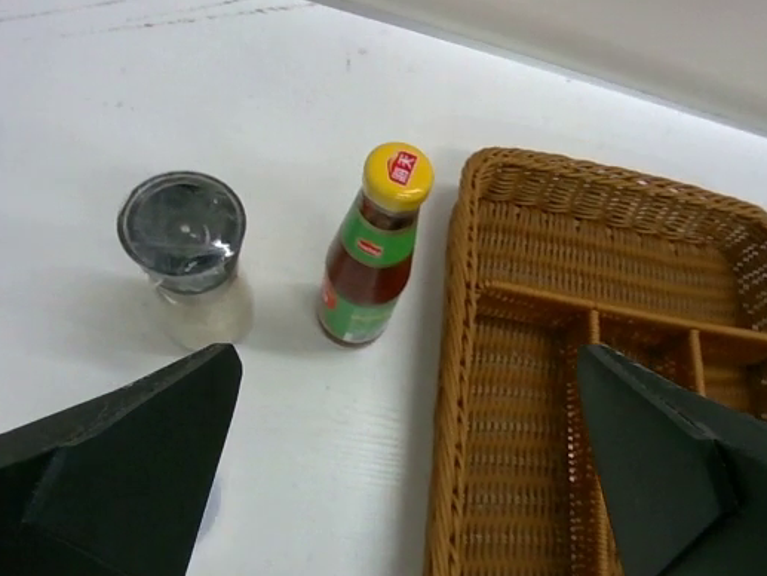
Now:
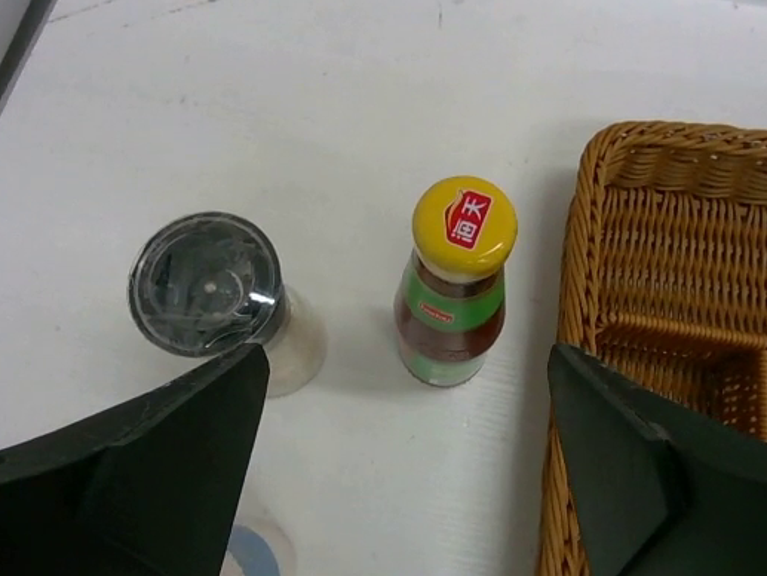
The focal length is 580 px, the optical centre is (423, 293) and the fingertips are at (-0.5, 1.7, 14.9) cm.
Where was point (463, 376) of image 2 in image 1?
[373, 331]
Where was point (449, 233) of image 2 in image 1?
[390, 174]
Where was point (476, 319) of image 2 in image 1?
[397, 255]
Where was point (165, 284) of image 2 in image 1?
[151, 220]
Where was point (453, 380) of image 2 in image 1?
[364, 335]
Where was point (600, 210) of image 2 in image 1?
[475, 211]
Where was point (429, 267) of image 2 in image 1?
[373, 201]
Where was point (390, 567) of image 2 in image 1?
[309, 497]
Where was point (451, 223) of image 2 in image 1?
[391, 169]
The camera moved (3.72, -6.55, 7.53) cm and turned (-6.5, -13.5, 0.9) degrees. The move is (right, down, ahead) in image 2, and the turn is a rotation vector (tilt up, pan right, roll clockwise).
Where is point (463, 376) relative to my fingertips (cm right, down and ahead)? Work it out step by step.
In image 1: (373, 331)
Lens distortion: small
With the camera's turn undone = (373, 331) rotated by (6.5, 13.5, -0.9) degrees = (511, 265)
Parallax in y = 265 − 376 = -111 px
Pixels from centre = 265 − 293 = -28 px
Depth = (focal length × move down − pixels from centre × move ahead) ÷ parallax = (580 × (-6.55) − (-28) × 7.53) ÷ (-111) = (-3799 − (-210.84)) ÷ (-111) = -3588.16 ÷ (-111) = 32.3 cm
Right of the camera = (x − centre x) × depth ÷ focal length = (463 − 423) × 32.3 ÷ 580 = 2.2 cm
Down from the camera = (y − centre y) × depth ÷ focal length = (376 − 293) × 32.3 ÷ 580 = 4.6 cm
From the fingertips = (right, down, depth) − fingertips = (2.2, 4.6, 32.3) − (-0.5, 1.7, 14.9) = (2.7, 2.9, 17.4) cm
Between the fingers? no
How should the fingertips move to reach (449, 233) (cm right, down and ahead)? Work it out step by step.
In image 1: (390, 174)
Lens distortion: small
With the camera's turn undone = (390, 174) rotated by (6.5, 13.5, -0.9) degrees = (527, 100)
Parallax in y = 100 − 233 = -133 px
Pixels from centre = 100 − 293 = -193 px
Depth = (focal length × move down − pixels from centre × move ahead) ÷ parallax = (580 × (-6.55) − (-193) × 7.53) ÷ (-133) = (-3799 − (-1453.29)) ÷ (-133) = -2345.71 ÷ (-133) = 17.6 cm
Right of the camera = (x − centre x) × depth ÷ focal length = (449 − 423) × 17.6 ÷ 580 = 0.8 cm
Down from the camera = (y − centre y) × depth ÷ focal length = (233 − 293) × 17.6 ÷ 580 = -1.8 cm
From the fingertips = (right, down, depth) − fingertips = (0.8, -1.8, 17.6) − (-0.5, 1.7, 14.9) = (1.3, -3.5, 2.7) cm
Between the fingers? no
